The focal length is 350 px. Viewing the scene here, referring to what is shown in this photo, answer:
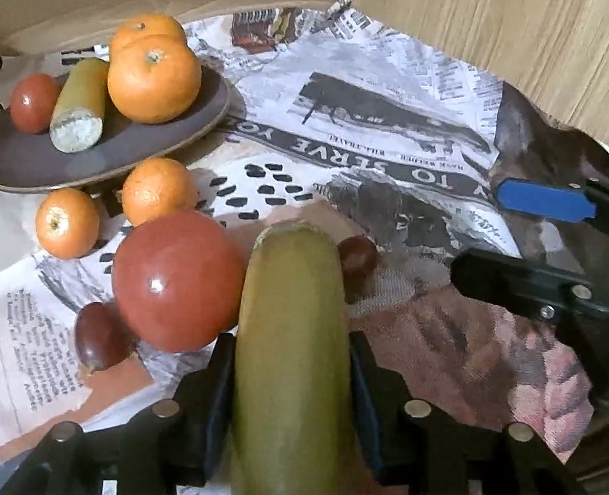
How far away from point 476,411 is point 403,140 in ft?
0.647

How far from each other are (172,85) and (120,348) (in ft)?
0.521

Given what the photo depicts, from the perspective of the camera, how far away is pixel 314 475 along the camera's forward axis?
7.2 centimetres

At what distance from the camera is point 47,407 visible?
9.7cm

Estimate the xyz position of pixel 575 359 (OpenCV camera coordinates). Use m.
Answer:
(0.143, 0.058, 0.136)

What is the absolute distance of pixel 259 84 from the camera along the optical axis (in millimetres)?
278

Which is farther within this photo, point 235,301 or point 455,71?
point 455,71

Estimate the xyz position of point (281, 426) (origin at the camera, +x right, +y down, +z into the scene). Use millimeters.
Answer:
(-5, 45, 79)

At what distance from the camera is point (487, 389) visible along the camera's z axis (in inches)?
4.87

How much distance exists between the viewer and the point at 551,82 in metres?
0.246

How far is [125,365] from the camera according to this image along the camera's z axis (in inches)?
4.62

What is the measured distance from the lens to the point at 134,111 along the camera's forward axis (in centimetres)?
19.2

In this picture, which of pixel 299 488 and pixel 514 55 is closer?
pixel 299 488

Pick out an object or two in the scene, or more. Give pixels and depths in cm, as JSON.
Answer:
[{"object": "dark plate", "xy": [36, 159], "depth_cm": 17.7}, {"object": "small tomato", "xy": [33, 102], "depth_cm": 17.4}, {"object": "big red tomato", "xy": [175, 278], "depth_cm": 10.2}]

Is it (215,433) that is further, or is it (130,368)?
(130,368)

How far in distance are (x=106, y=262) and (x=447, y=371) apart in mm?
161

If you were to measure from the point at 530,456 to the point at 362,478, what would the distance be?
0.213 ft

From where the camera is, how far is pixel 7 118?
189 mm
